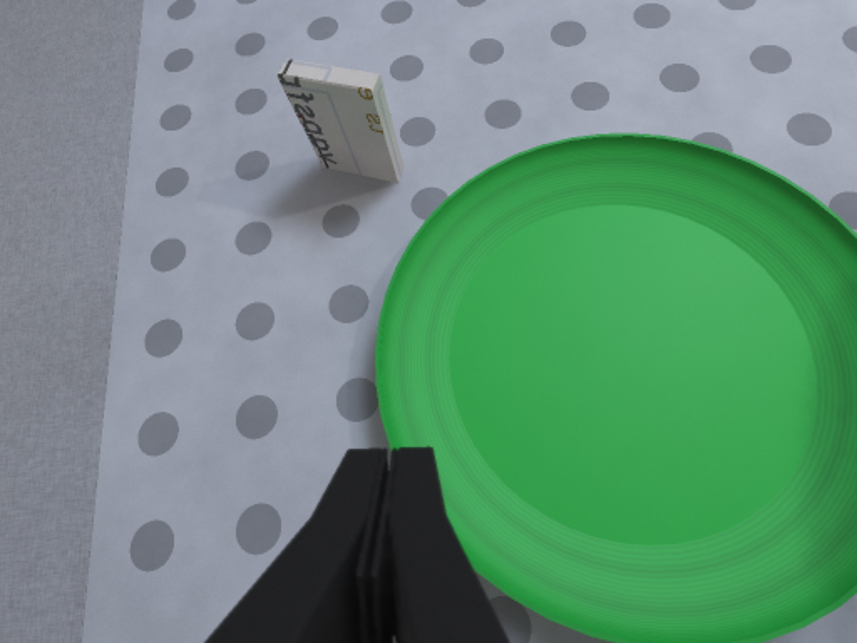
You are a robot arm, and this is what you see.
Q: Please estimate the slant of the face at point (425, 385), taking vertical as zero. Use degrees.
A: 71
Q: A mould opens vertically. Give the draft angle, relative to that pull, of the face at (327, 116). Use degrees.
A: 0
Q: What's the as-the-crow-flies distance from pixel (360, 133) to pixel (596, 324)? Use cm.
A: 15
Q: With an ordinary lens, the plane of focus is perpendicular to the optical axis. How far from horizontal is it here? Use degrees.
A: 21
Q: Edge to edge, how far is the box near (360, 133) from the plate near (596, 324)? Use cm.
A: 4
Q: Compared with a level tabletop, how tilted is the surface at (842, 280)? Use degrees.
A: 25
